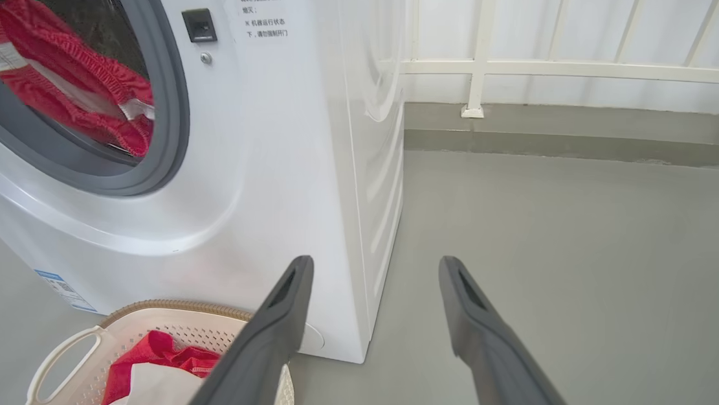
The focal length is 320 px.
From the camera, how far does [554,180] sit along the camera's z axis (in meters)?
0.916

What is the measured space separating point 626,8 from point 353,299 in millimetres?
1152

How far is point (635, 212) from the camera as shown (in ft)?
2.534

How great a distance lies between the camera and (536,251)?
0.690m

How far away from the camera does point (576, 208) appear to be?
803mm

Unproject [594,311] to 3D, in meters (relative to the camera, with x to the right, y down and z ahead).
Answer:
(0.433, 0.199, 0.550)

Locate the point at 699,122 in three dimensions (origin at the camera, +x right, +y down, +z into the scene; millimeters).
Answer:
(1115, -267, 1005)

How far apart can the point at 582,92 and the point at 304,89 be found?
49.51 inches

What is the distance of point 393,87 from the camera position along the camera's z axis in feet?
1.779

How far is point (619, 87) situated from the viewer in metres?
1.106

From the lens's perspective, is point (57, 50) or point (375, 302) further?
point (375, 302)

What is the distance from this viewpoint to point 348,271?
13.94 inches

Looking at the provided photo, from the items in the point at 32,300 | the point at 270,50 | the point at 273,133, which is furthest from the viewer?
the point at 32,300

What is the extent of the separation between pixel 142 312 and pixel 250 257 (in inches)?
9.22

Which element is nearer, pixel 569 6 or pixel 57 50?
pixel 57 50

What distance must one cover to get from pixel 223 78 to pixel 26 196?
40.1 centimetres

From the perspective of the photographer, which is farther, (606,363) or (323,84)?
(606,363)

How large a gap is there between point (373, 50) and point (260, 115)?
0.185 m

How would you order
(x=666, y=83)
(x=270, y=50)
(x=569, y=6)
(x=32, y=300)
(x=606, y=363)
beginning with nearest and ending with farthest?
(x=270, y=50)
(x=606, y=363)
(x=32, y=300)
(x=569, y=6)
(x=666, y=83)

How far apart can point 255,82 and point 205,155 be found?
0.385ft

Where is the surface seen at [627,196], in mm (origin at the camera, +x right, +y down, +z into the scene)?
(718, -19, 829)

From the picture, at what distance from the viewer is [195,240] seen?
1.284ft

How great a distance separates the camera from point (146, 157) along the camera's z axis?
34.5 centimetres
